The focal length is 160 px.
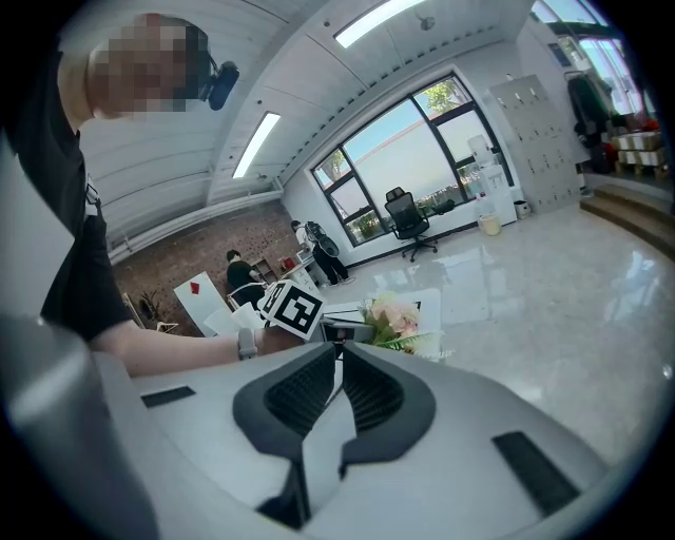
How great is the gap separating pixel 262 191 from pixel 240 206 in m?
1.03

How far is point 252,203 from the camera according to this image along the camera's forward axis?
124.08 inches

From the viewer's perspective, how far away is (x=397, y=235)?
2.58 m

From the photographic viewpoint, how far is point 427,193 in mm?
2611

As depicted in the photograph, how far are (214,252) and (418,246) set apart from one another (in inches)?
145.56

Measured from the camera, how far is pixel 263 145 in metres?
2.14

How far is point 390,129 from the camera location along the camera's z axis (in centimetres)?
234.2

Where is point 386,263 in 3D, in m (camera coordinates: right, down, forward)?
(0.903, -0.041, 2.980)

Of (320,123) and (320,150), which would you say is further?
(320,150)

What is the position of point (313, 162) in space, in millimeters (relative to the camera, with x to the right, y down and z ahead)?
(-582, -2306, 3187)

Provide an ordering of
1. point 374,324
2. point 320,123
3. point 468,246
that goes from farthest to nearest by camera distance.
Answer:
point 320,123, point 468,246, point 374,324

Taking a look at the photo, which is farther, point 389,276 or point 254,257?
point 254,257

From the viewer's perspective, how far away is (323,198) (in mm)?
3549

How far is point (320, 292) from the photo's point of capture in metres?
3.44

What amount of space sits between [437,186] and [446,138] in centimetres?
87.0

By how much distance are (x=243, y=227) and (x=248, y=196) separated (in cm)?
66.1

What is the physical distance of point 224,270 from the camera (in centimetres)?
261.2

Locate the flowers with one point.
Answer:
(393, 315)
